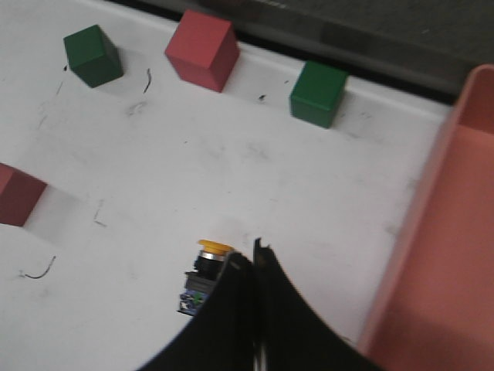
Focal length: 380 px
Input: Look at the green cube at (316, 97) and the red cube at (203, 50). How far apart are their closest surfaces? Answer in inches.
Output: 3.6
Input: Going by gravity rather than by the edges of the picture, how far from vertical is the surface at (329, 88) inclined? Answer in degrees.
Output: 86
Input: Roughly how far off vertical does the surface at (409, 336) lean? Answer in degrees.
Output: 89
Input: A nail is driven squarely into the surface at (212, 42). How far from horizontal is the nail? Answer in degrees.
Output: 88
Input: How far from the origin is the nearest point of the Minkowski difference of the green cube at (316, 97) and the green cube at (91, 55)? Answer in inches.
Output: 8.9
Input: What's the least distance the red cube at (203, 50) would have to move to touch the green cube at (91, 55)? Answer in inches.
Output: 3.1
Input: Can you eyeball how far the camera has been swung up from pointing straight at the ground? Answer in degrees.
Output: 16
